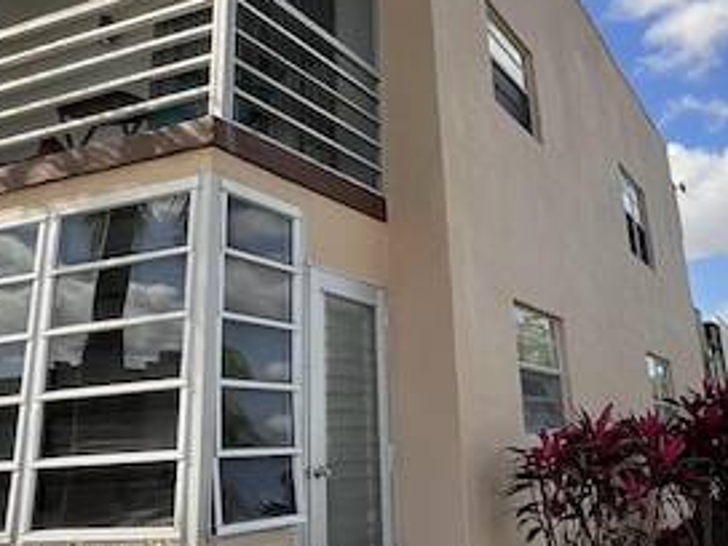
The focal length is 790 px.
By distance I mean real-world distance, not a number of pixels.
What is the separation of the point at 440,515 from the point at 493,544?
0.61 meters

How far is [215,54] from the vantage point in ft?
16.7

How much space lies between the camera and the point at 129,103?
6.52 metres

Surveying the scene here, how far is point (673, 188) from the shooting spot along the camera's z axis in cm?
1747

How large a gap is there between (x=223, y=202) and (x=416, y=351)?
205cm

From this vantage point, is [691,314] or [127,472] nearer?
[127,472]

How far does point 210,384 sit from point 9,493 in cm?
152

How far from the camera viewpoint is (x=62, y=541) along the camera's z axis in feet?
16.1

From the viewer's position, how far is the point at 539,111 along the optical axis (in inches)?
367

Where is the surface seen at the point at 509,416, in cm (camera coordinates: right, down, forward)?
(127, 118, 689)

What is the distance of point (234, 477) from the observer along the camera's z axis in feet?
15.8

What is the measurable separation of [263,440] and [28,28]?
351 cm

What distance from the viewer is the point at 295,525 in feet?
17.0

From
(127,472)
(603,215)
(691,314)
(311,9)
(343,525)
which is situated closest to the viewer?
(127,472)

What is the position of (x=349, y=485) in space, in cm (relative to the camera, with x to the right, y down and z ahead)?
(-6, 143, 587)

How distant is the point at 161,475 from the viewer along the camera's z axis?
15.5 ft

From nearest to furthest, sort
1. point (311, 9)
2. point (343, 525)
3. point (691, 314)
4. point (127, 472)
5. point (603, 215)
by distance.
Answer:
point (127, 472)
point (343, 525)
point (311, 9)
point (603, 215)
point (691, 314)

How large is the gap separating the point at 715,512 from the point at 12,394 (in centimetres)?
603

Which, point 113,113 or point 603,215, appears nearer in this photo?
point 113,113

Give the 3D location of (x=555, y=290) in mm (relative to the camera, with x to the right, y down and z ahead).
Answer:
(2125, 166, 8601)

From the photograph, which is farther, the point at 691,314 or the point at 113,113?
the point at 691,314

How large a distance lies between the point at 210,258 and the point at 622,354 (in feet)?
25.8

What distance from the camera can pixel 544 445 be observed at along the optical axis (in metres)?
6.21
